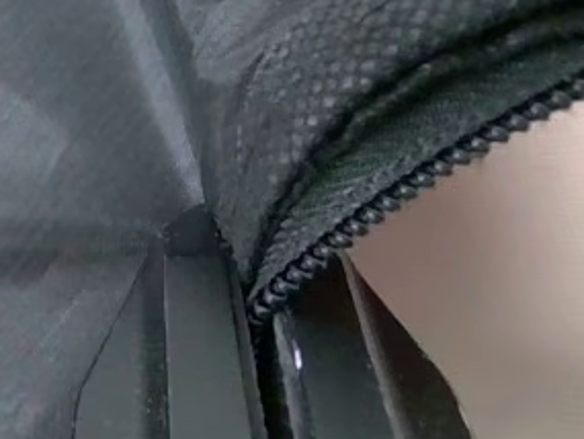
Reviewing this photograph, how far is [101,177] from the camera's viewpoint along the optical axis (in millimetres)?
106

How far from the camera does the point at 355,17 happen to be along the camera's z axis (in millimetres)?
71

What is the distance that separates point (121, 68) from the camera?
0.109m

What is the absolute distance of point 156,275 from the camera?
0.243 ft

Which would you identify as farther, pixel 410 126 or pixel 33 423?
pixel 33 423

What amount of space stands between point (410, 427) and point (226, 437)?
1.5 centimetres

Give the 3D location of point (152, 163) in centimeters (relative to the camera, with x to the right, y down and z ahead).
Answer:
(-1.8, -0.7, 10.5)

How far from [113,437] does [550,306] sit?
0.246 ft

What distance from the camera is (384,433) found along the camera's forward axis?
0.218 feet

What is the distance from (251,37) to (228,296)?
0.037 m

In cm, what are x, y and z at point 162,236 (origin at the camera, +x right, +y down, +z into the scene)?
(-1.4, 0.2, 8.4)

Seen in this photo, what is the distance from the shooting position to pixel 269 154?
0.077 meters

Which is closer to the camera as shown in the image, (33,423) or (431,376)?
(431,376)

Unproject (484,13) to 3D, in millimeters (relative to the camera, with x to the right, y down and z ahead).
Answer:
(15, -16, 65)

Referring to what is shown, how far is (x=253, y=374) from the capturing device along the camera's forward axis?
68mm

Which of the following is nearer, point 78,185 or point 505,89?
point 505,89

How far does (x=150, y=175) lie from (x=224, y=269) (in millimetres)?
33

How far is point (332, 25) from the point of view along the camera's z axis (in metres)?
0.073

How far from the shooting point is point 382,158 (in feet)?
0.234

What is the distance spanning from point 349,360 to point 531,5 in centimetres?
3.2

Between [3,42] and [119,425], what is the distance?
2.77 inches
